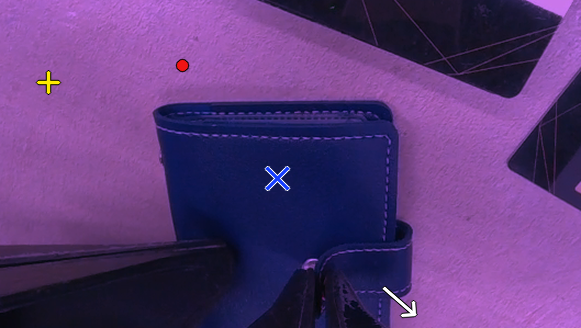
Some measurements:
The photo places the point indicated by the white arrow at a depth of 7.0 inches.
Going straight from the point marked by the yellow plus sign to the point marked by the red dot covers 1.9 inches.
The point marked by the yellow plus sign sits 6.6 inches from the camera.
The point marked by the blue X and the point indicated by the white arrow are 3.1 inches apart.
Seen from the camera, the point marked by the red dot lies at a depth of 6.1 inches.
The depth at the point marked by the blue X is 5.9 inches.
